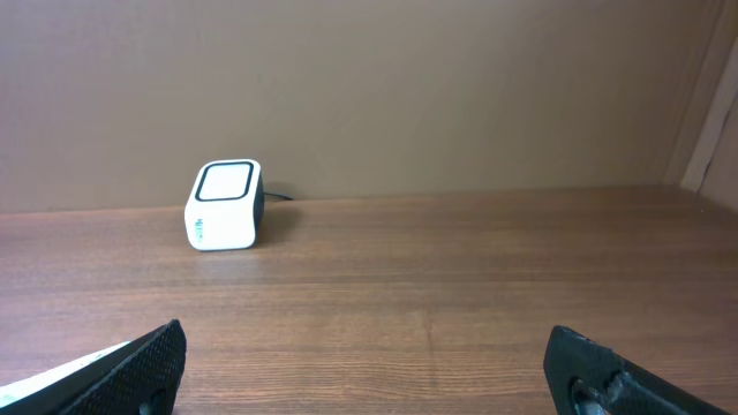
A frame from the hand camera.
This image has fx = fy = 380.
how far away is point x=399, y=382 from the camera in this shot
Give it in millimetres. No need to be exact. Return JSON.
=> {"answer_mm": 300}
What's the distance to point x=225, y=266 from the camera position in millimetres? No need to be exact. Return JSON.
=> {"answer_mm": 461}
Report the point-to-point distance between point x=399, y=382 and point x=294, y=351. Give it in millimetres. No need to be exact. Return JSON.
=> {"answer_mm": 98}
